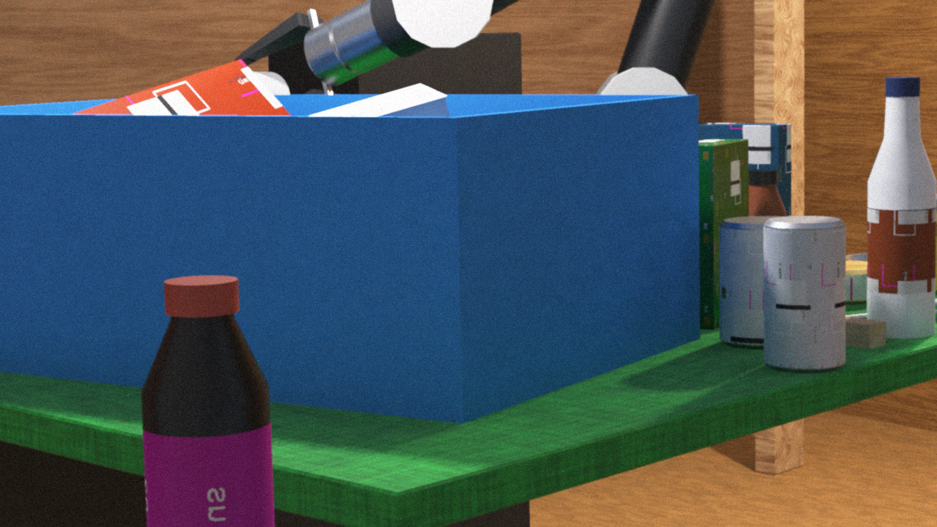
is the can at (804, 293) closer than 6 ft to the camera
Yes
Estimate how far from the lens the bottle at (902, 220) is. Use feet.
About 5.3 ft.
Is the point at (646, 17) more distant from the camera than 9 ft?
No
Depth ordering question: the point at (486, 203) in front of the point at (552, 97) relative to the camera?
Yes
How far is the point at (93, 217) from me, looking through this camera (feet)?
It's 4.9 ft away.
The bottle at (902, 220) is how far from the can at (804, 293) (feet)?
My estimate is 0.7 ft.
Am I right that the point at (80, 480) is closer to the camera than the point at (860, 248), or not?
Yes
From the camera, how far is the point at (891, 457) (feet)?
16.9 ft or so.
